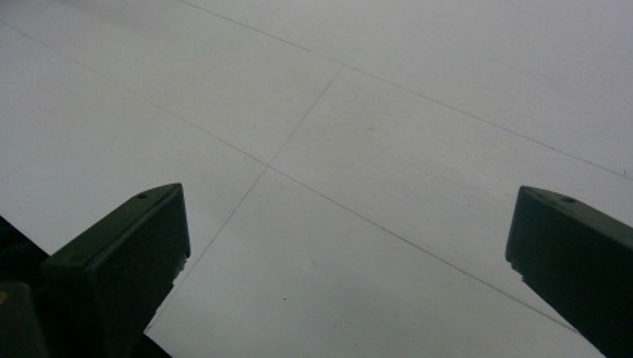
Looking at this photo, what's the depth of point (305,288) (meters)?
=> 0.167 m
Less than 0.4 m from the camera: is that where point (257,214) is?
=> Yes
Identify whichever of point (427,26) and point (227,263) lies farther from the camera.
=> Point (427,26)
Depth of point (512,23) from the viewer (meters)?
=> 0.234 m
I'm trying to tell which is farther from the camera, point (391,117) or point (397,281).
=> Point (391,117)
Estimate the distance that separates point (227,263) and point (397,281). Give it in meters.
=> 0.090 m
How far is point (427,26) away from point (257,214) (meters)?
=> 0.185 m
